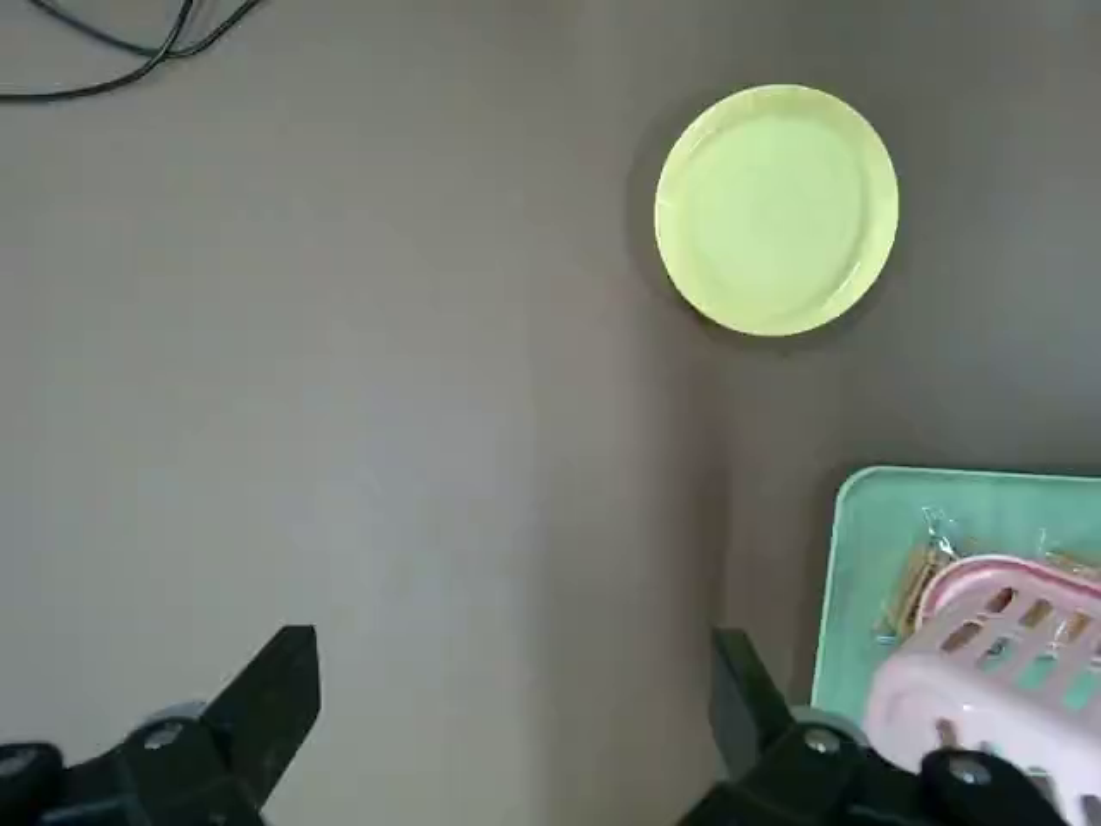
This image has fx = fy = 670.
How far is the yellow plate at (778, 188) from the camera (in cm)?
50.0
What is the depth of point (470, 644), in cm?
57.8
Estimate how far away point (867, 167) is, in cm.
50.8
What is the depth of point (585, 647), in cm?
57.6
